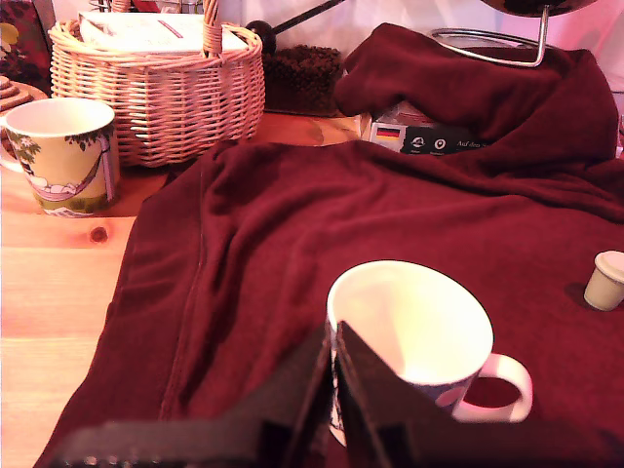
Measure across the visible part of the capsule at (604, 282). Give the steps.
Physical size ≈ 4.1 cm
Endpoints: (604, 252), (604, 310)
Size in pixels = 310 - 252 = 58 px
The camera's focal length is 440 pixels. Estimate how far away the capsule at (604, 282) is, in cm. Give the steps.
Distance = focal length × physical size / size in pixels = 440 × 4.1 / 58 = 31.1 cm
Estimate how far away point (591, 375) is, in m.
0.267
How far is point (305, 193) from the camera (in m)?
0.391
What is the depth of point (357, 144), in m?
0.466
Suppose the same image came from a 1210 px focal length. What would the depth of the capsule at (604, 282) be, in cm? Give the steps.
Distance = focal length × physical size / size in pixels = 1210 × 4.1 / 58 = 85.5 cm
